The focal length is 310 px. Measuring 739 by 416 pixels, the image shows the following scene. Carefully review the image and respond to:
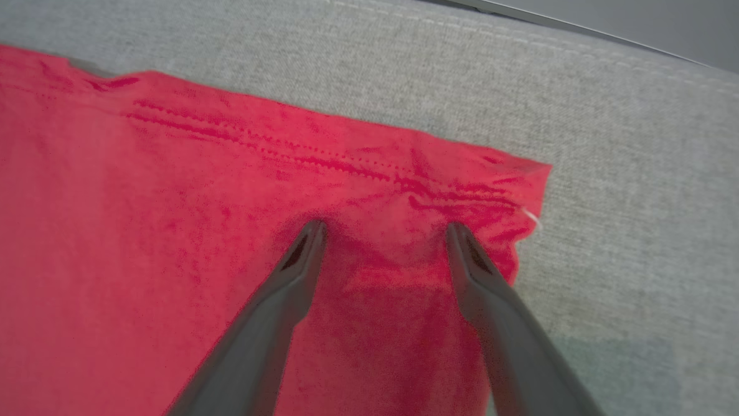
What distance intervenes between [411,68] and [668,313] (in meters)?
0.131

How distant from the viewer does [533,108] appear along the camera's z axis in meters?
0.118

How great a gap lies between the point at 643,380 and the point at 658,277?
0.118 ft

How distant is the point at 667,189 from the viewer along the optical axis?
0.356ft

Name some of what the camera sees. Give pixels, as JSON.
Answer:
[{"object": "hem", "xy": [349, 159]}]

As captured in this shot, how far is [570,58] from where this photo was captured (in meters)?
0.118

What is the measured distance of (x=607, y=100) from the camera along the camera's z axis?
11.6 centimetres

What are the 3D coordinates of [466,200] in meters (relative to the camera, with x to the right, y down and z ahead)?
(0.034, -0.003, 0.108)

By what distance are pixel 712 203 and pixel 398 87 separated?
0.126m

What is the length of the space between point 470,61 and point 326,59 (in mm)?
61

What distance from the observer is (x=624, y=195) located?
110 millimetres

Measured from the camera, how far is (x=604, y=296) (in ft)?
0.345

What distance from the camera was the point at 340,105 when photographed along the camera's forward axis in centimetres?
13.2

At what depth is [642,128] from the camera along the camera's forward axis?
0.371 ft

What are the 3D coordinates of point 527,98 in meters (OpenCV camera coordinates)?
(0.063, -0.044, 0.119)
